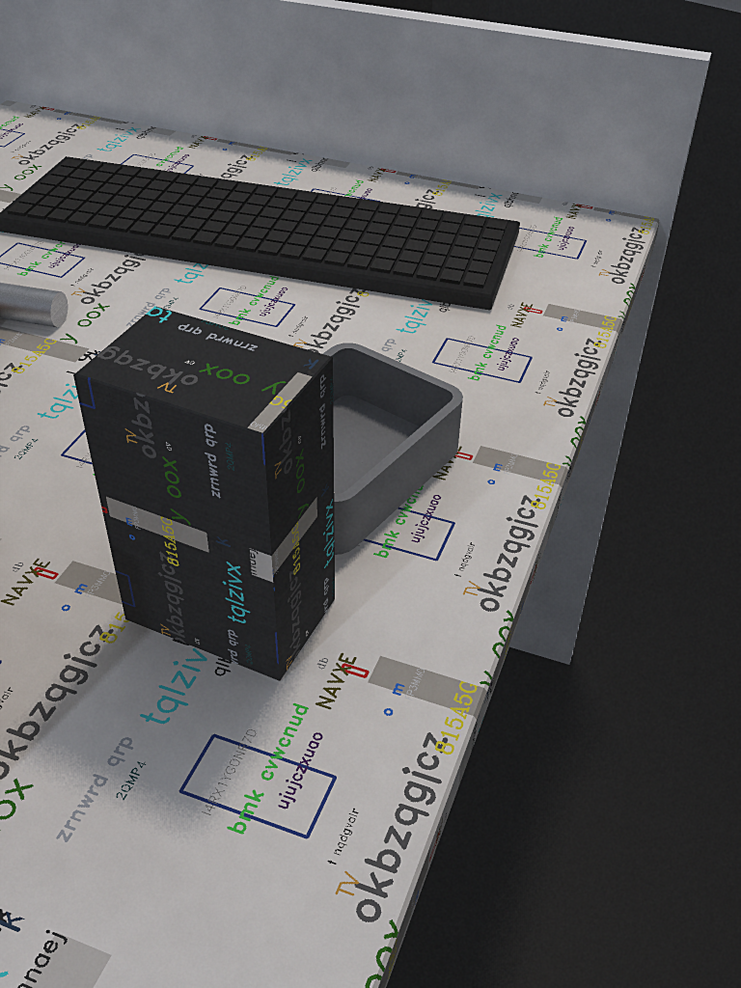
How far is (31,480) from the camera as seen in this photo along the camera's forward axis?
0.656 meters

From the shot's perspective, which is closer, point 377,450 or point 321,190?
point 377,450

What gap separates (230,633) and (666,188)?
610mm

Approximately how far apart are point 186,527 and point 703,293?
177.3cm

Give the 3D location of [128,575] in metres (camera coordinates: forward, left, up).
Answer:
(0.543, 0.126, -0.043)

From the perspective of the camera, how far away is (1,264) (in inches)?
33.63

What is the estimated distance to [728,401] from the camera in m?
1.786

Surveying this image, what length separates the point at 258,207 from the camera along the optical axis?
90.0 centimetres

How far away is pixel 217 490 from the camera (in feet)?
1.533

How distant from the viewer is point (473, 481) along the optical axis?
2.175 ft

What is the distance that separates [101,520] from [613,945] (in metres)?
0.762

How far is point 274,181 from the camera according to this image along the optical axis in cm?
97.6

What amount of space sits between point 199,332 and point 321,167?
56.8 centimetres

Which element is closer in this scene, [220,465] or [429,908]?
[220,465]

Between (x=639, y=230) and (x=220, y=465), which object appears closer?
(x=220, y=465)

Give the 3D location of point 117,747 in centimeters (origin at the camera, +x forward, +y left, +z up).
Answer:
(51.1, 12.5, -12.5)

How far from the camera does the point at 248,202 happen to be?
0.908m
